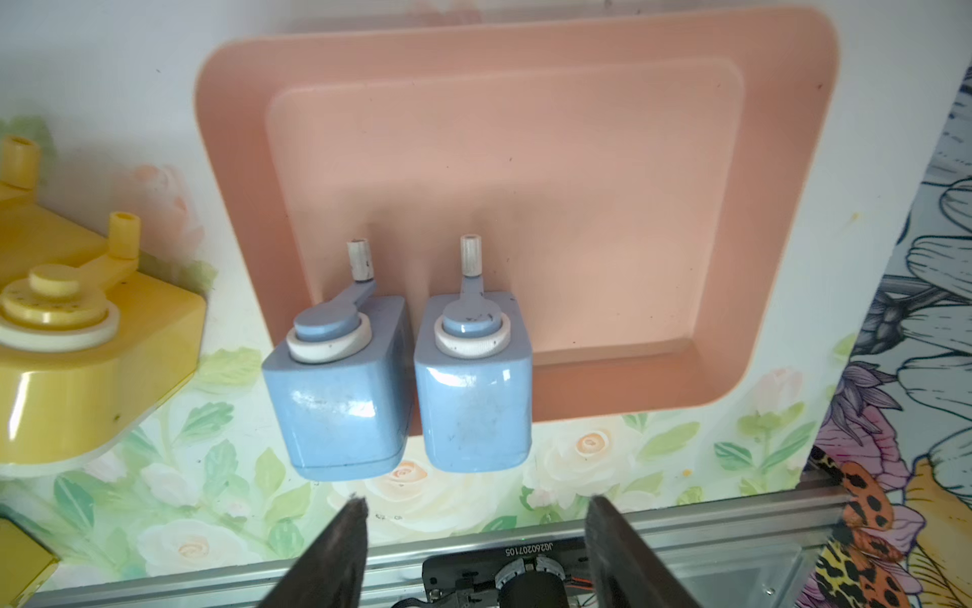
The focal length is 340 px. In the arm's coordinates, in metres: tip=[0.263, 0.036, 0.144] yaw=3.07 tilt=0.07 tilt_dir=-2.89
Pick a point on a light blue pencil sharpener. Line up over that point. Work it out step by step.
Light blue pencil sharpener: at (474, 353)
Spot straight below the gripper: (471, 384)
Gap right in the picture: about 0.001 m
Gap up in the picture: about 0.011 m
Picture right, in the arm's axes = (cos(yaw), sin(yaw)) = (cos(3.07), sin(3.07)) = (-0.997, 0.072)
Picture up, in the arm's axes = (-sin(yaw), cos(yaw)) = (-0.072, -0.997)
Move = gap right * picture right + gap up * picture up = 0.001 * (-0.997, 0.072) + 0.011 * (-0.072, -0.997) = (-0.002, -0.011) m
New position = tip + move = (0.263, 0.036) + (-0.002, -0.011) = (0.261, 0.025) m
Length of the move = sqrt((-0.002)^2 + (-0.011)^2) = 0.011 m
Lined up before moving (within 0.02 m)? 0.011 < 0.02, so yes
